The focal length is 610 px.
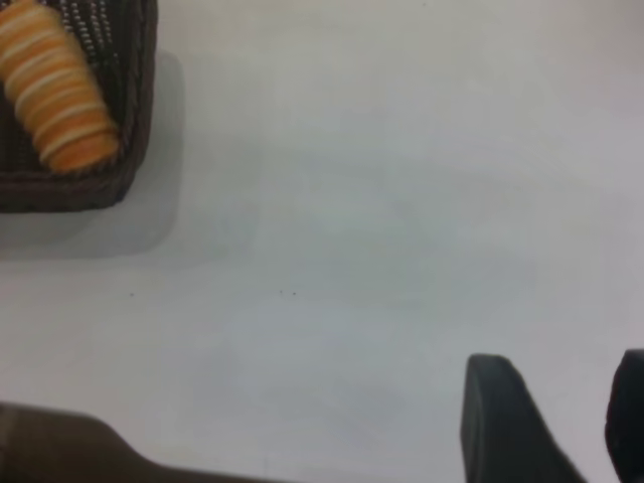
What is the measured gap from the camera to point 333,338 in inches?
16.96

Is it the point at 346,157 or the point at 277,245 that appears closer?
the point at 277,245

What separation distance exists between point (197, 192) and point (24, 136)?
5.47 inches

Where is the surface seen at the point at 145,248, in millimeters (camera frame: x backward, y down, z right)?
(-454, 1, -127)

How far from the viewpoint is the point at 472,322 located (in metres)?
0.442

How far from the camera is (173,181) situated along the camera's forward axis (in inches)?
18.92

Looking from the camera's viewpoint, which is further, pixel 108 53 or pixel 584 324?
pixel 108 53

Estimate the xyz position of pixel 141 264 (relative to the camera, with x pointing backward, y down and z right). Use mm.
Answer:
(-448, 13, -128)

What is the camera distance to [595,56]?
558mm

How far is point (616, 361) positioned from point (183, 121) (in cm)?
37.7

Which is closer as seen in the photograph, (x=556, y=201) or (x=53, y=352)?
(x=53, y=352)

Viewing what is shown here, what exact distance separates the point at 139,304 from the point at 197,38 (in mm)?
252

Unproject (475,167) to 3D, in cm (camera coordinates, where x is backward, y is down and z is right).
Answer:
(-50.0, -6.5, 12.9)

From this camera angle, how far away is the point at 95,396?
405 millimetres

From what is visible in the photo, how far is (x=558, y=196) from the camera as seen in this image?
19.38 inches

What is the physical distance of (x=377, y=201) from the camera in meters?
0.482

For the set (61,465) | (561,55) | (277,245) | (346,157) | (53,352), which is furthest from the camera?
(561,55)

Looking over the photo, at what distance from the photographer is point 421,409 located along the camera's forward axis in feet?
1.354

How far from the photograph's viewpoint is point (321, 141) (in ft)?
1.655

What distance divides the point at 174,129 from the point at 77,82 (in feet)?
0.304

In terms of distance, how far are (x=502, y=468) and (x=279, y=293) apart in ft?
1.188

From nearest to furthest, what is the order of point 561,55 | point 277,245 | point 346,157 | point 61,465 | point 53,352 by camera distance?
point 61,465, point 53,352, point 277,245, point 346,157, point 561,55

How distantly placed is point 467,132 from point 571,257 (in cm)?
13.2
